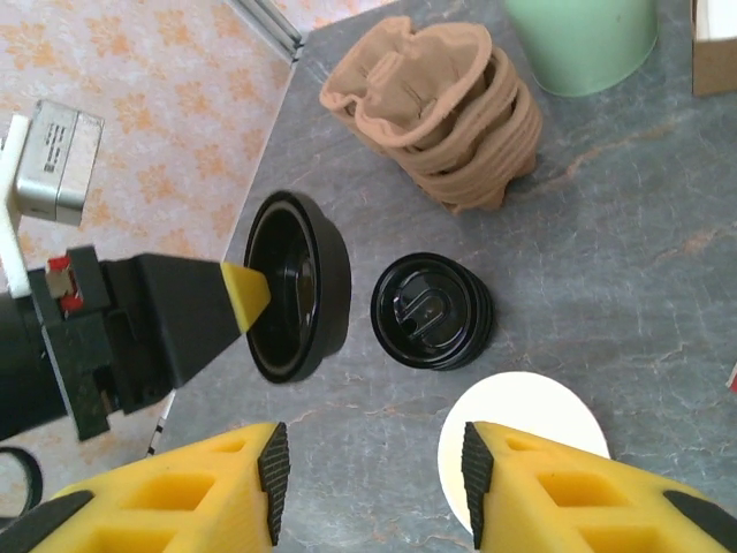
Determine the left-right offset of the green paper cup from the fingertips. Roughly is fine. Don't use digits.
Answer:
Right seventeen centimetres.
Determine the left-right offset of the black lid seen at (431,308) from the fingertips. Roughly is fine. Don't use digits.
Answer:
Right five centimetres.
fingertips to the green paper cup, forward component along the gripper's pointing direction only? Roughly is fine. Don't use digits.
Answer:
Thirty-three centimetres.
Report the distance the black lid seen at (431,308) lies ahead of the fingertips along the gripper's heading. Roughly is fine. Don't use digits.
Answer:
Twenty-four centimetres.
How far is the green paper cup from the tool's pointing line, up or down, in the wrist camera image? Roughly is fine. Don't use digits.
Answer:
Up eight centimetres.
